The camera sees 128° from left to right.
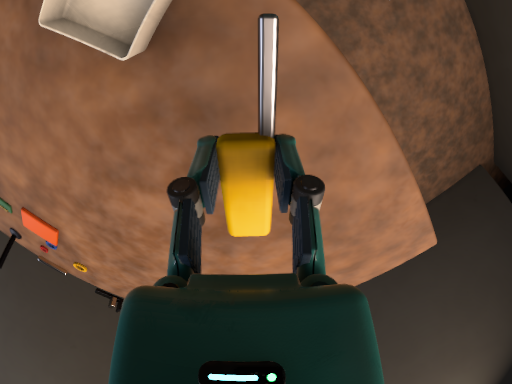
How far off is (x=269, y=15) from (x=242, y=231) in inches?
5.81

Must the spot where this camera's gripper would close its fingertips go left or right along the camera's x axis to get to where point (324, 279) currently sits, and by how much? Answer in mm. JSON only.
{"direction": "right", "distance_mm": 28}

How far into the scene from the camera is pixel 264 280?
62 mm

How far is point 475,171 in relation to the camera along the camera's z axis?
137.8 centimetres

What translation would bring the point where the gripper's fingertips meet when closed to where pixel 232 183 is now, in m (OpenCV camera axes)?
(-0.009, 0.011, 0.007)

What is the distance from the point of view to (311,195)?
98 millimetres

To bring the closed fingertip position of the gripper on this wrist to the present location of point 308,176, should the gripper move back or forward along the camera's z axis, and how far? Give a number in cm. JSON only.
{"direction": "back", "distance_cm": 2.9}

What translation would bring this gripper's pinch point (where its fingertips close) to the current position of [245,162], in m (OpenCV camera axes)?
(0.000, 0.000, -0.005)

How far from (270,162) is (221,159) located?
1.12 inches

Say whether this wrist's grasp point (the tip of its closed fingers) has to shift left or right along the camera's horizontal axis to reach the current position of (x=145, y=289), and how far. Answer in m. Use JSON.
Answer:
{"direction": "left", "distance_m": 0.025}

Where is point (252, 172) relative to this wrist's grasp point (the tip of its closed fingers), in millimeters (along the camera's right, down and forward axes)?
(4, 5, 1)

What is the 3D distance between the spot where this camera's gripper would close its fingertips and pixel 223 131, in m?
0.151

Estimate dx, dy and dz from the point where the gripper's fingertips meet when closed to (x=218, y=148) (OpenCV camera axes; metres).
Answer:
(-0.015, -0.008, -0.009)

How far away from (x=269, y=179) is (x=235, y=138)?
33 millimetres

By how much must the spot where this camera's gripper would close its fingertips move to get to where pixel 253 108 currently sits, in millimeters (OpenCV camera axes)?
(3, -79, 116)

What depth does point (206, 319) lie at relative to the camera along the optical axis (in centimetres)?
4.8

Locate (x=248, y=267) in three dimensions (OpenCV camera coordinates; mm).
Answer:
(-18, 177, 516)

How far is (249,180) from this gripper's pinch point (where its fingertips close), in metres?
0.011

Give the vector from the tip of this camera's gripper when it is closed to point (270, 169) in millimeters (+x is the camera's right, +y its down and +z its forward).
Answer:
(14, 3, 1)

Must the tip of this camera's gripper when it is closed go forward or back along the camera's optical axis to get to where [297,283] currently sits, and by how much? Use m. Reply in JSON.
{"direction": "back", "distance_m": 0.075}
